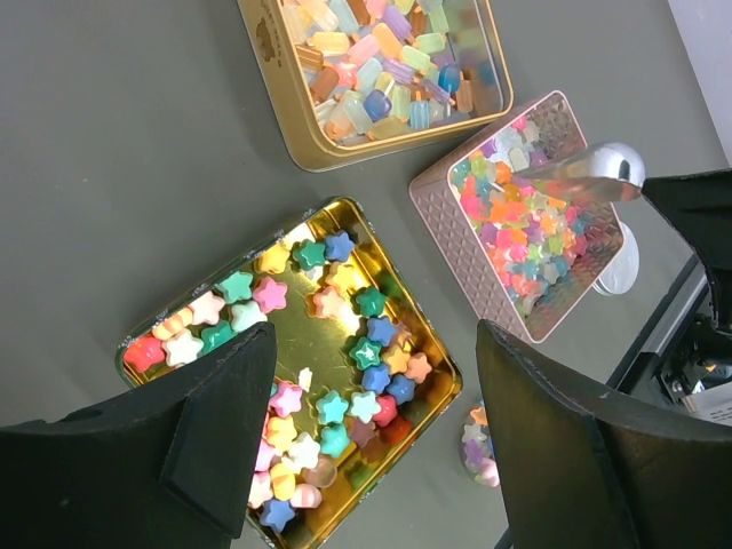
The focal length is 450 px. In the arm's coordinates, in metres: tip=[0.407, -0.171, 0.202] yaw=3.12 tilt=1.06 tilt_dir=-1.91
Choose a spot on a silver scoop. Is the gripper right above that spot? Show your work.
Silver scoop: at (606, 172)
Going straight down, the gripper lands at: (252, 327)
Offset right in the picture ≈ 0.235 m
Offset up in the picture ≈ 0.114 m
Picture right, in the arm's axes = (cos(yaw), sin(yaw)) = (cos(3.12), sin(3.12)) = (-1.000, 0.022)
Picture up, in the arm's axes = (-sin(yaw), cos(yaw)) = (-0.022, -1.000)
Move = offset right × picture right + offset up × picture up = 0.235 × (-1.000, 0.022) + 0.114 × (-0.022, -1.000) = (-0.238, -0.109) m
Goal = tip + move = (0.407, -0.171) + (-0.238, -0.109) = (0.169, -0.280) m
Distance to move = √((-0.238)² + (-0.109)²) = 0.262 m
Lined up (within 0.02 m)? 0.262 ≥ 0.02, so no
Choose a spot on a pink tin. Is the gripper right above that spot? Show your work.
Pink tin: at (557, 137)
Going straight down, the gripper lands at: (252, 327)
Offset right in the picture ≈ 0.283 m
Offset up in the picture ≈ 0.181 m
Picture right, in the arm's axes = (cos(yaw), sin(yaw)) = (cos(3.12), sin(3.12)) = (-1.000, 0.022)
Picture up, in the arm's axes = (-sin(yaw), cos(yaw)) = (-0.022, -1.000)
Move = offset right × picture right + offset up × picture up = 0.283 × (-1.000, 0.022) + 0.181 × (-0.022, -1.000) = (-0.287, -0.175) m
Goal = tip + move = (0.407, -0.171) + (-0.287, -0.175) = (0.120, -0.346) m
Distance to move = √((-0.287)² + (-0.175)²) = 0.336 m
Lined up (within 0.02 m)? 0.336 ≥ 0.02, so no
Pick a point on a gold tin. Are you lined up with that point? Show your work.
Gold tin: at (476, 45)
Going straight down, the gripper lands at: (252, 327)
Offset right in the picture ≈ 0.175 m
Offset up in the picture ≈ 0.239 m
Picture right, in the arm's axes = (cos(yaw), sin(yaw)) = (cos(3.12), sin(3.12)) = (-1.000, 0.022)
Picture up, in the arm's axes = (-sin(yaw), cos(yaw)) = (-0.022, -1.000)
Move = offset right × picture right + offset up × picture up = 0.175 × (-1.000, 0.022) + 0.239 × (-0.022, -1.000) = (-0.180, -0.235) m
Goal = tip + move = (0.407, -0.171) + (-0.180, -0.235) = (0.227, -0.406) m
Distance to move = √((-0.180)² + (-0.235)²) = 0.296 m
Lined up (within 0.02 m)? 0.296 ≥ 0.02, so no
